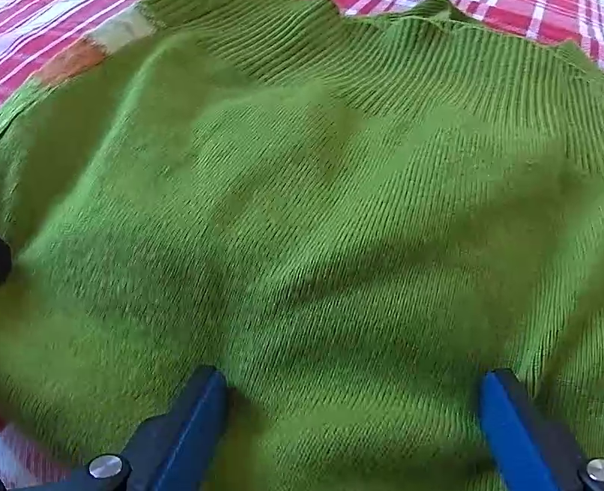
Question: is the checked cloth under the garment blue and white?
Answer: No, it's red/pink and white.

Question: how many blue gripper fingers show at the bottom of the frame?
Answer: Two.

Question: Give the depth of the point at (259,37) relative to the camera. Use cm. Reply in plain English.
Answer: The depth is 22.4 cm.

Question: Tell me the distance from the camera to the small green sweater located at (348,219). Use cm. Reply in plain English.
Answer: Roughly 13.3 cm.

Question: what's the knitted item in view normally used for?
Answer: It's normally worn as clothing to keep someone warm.

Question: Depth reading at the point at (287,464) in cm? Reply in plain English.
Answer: 9.8 cm.

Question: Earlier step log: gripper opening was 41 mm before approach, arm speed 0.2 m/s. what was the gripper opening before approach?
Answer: The gripper opening was 41 mm before approach.

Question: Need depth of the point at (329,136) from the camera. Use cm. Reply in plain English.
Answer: Estimated at 16.5 cm.

